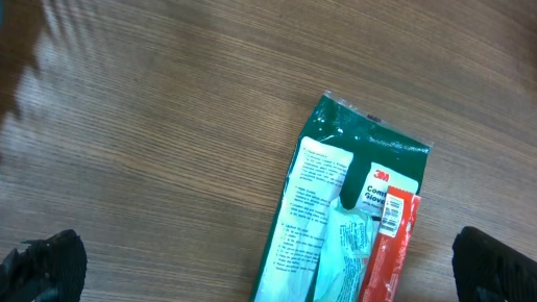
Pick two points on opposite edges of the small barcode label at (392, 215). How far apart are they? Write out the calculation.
Real size ≈ 3.2 cm
Opposite edges: (388, 236), (396, 197)
Size in pixels = √((396 - 388)² + (236 - 197)²) = 40 px
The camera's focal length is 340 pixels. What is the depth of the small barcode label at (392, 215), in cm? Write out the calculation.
Distance = focal length × real size / size in pixels = 340 × 3.2 / 40 = 27.2 cm
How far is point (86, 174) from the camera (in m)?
0.262
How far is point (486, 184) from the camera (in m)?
0.371
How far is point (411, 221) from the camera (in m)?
0.282
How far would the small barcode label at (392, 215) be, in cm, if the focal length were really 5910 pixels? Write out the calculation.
Distance = focal length × real size / size in pixels = 5910 × 3.2 / 40 = 472.8 cm
